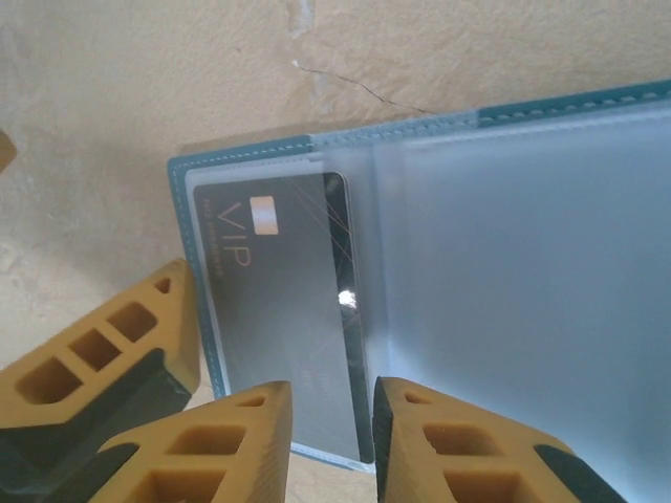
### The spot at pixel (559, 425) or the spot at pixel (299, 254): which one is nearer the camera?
the spot at pixel (559, 425)

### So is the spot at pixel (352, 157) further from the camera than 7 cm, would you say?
yes

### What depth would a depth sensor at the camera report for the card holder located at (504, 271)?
roughly 8.9 cm

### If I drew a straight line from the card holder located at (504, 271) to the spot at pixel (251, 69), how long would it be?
roughly 8.9 cm

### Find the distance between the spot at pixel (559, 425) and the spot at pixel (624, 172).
roughly 5.6 cm

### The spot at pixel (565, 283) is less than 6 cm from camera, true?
no

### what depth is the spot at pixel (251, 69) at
roughly 11.9 cm

